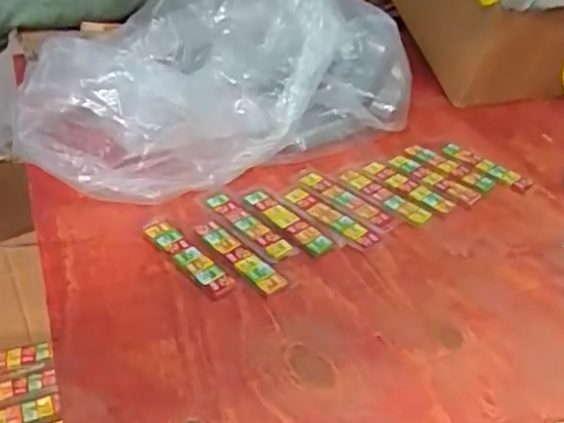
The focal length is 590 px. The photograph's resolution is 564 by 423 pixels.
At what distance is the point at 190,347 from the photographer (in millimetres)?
498

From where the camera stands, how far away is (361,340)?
1.672 feet

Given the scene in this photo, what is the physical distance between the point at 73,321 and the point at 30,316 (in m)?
0.268

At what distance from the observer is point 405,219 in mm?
648

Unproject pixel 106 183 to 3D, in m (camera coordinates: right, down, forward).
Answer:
(-0.189, -0.030, 0.639)

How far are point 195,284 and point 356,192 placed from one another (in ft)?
0.747

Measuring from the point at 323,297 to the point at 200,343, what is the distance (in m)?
0.122

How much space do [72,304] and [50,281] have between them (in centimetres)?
4.9

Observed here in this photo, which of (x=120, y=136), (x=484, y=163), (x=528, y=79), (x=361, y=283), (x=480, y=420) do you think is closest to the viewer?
(x=480, y=420)

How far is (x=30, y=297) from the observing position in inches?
28.60

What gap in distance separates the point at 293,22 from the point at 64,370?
17.51 inches

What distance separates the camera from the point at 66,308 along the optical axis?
528 mm

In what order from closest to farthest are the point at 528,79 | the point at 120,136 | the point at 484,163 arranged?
1. the point at 120,136
2. the point at 484,163
3. the point at 528,79

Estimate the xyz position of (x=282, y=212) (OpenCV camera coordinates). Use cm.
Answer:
(0.0, 0.2, 64.1)

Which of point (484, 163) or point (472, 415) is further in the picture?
point (484, 163)

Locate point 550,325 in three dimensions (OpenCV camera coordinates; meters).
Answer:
(0.247, 0.105, 0.544)

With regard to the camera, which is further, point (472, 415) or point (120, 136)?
point (120, 136)

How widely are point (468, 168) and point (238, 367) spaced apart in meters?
0.414

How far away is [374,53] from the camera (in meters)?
0.790

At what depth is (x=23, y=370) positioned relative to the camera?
2.476ft

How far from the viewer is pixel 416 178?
0.714m

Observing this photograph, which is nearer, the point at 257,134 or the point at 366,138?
the point at 257,134

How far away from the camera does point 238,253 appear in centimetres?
58.6
